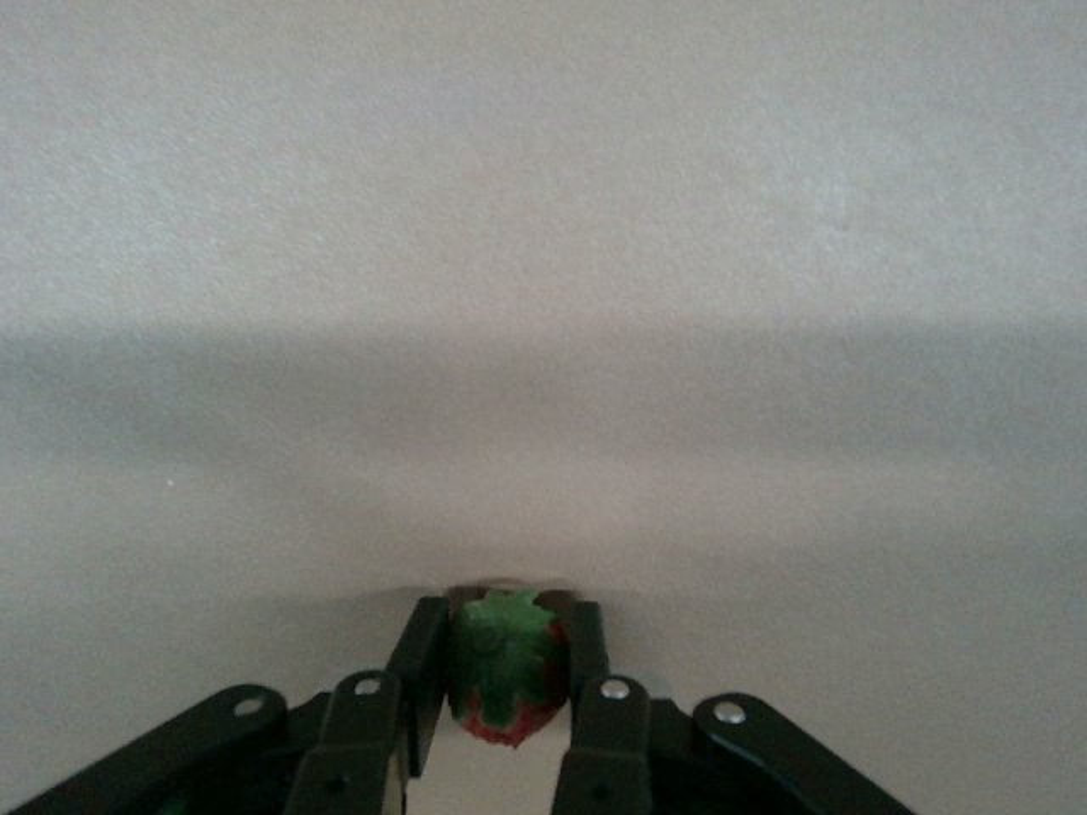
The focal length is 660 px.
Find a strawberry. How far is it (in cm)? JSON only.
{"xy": [503, 686], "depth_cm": 14.1}
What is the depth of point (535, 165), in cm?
14.2
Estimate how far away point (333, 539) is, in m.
0.156
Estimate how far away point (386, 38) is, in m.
0.137
